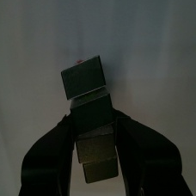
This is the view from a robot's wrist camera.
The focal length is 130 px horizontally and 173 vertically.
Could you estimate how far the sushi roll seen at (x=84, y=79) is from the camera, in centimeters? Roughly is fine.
12
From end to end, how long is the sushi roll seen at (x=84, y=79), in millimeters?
34
